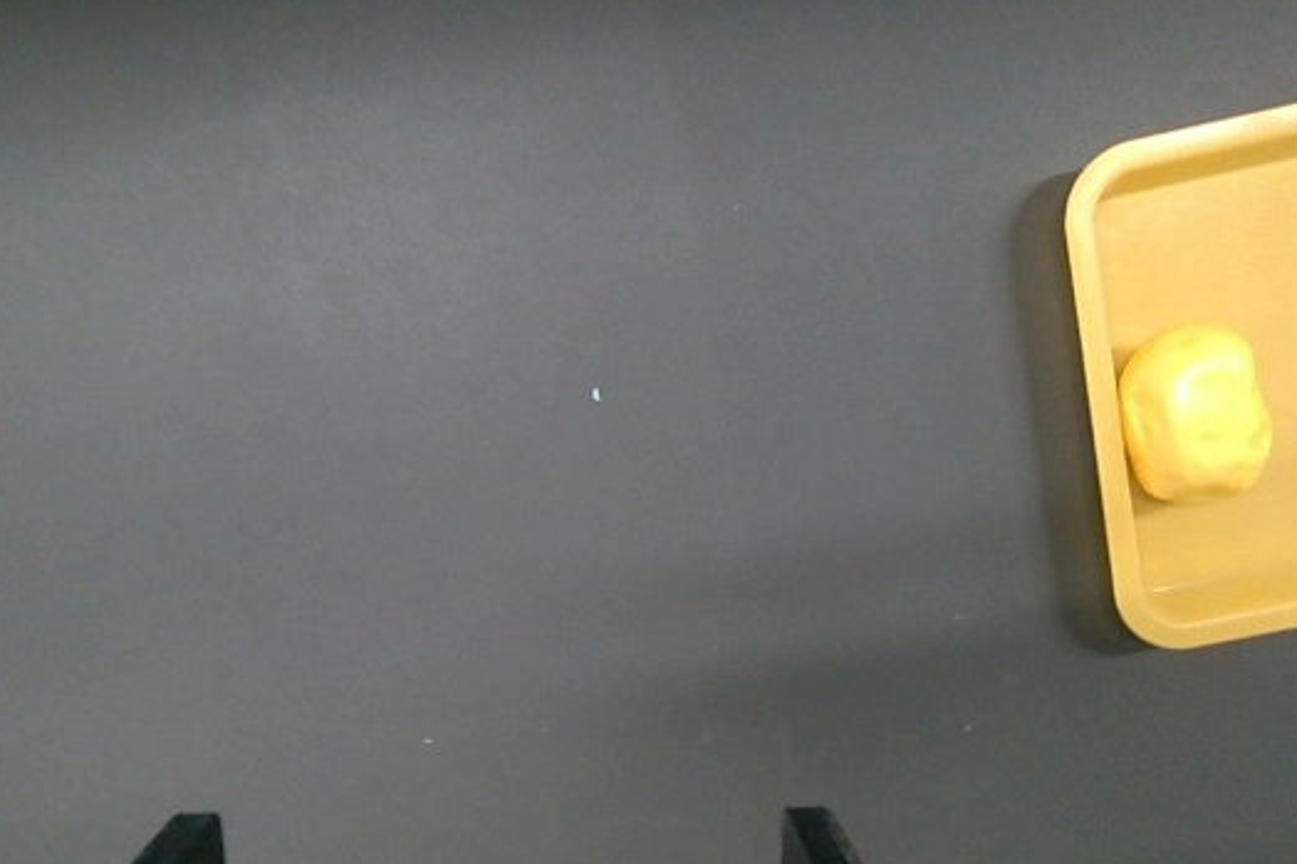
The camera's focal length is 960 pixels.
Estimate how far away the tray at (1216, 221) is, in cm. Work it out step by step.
Actual size ≈ 26.3 cm
Edges: (1209, 125), (1209, 642)
Size in pixels = 642 - 125 = 517 px
Distance from the camera = focal length · actual size / size in pixels = 960 · 26.3 / 517 = 48.8 cm
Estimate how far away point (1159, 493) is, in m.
0.483
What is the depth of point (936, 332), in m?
0.508
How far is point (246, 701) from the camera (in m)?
0.547
